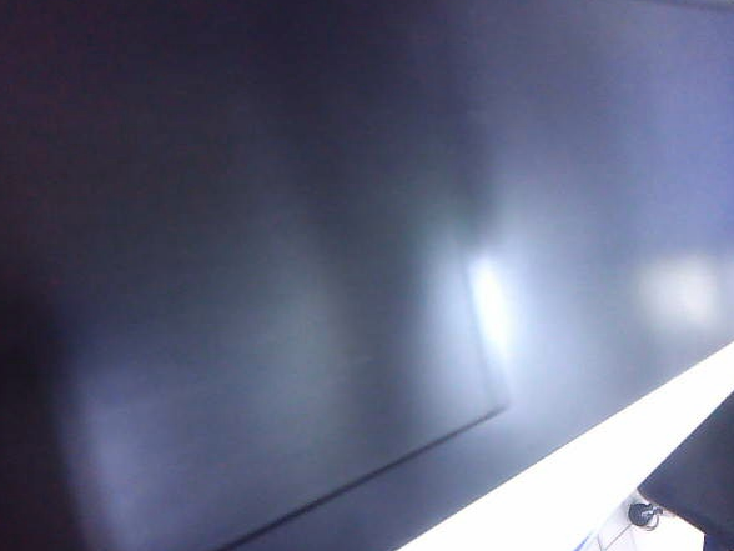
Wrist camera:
Say the depth of the surface at column 122, row 312. 2.9 inches
What's the depth of the surface at column 126, row 347 in this frame? 2.9 inches
In the actual world, the surface at column 126, row 347 is how far from the surface at column 383, row 359? 1.5 inches
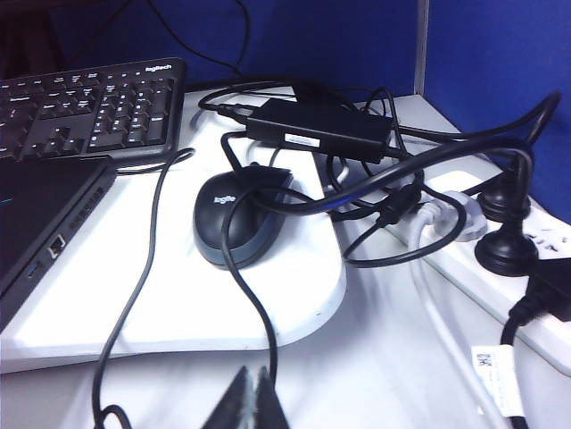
Say the depth of the surface at column 38, row 53. 18.8 inches
What's the depth of the surface at column 59, row 363 in this frame? 9.4 inches
In the actual world, the surface at column 261, row 39 is how far from the surface at column 408, row 293? 16.8 inches
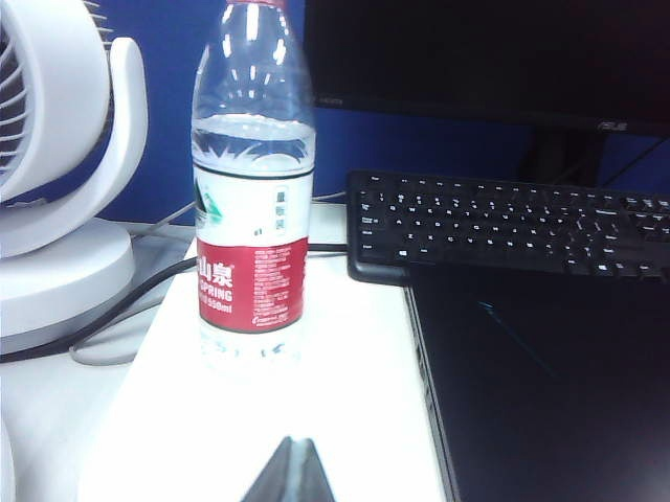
Say the depth of the surface at column 296, row 392. 10.7 inches
What's the depth of the surface at column 562, row 397 in this frame? 10.1 inches
In the actual world, the surface at column 562, row 397 is how far from the surface at column 585, row 432? 0.9 inches
